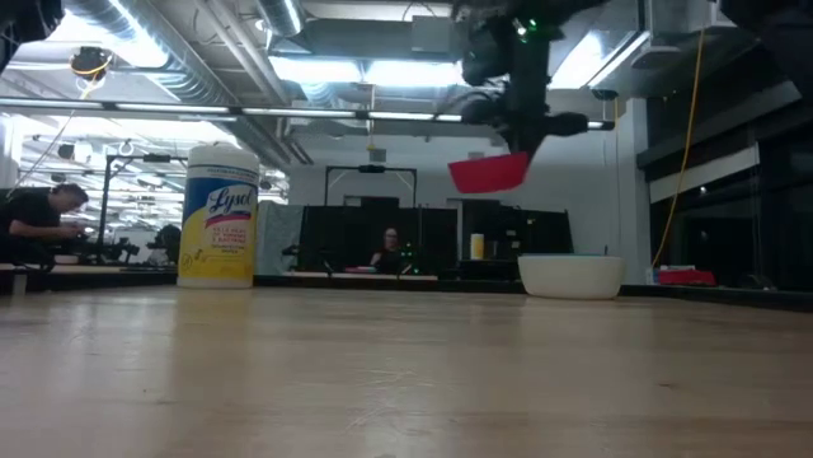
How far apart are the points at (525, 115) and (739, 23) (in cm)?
26.2
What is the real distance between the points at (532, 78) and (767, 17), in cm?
25.5
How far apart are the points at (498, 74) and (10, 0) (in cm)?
62.4
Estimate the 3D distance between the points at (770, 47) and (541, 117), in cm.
26.2
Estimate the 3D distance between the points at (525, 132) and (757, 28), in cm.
27.2
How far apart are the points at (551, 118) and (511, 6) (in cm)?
17.1
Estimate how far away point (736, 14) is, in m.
0.48
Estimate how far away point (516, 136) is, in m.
0.60
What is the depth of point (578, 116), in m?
0.61
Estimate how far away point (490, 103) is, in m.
0.58
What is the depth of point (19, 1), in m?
0.48
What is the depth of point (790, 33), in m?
0.43
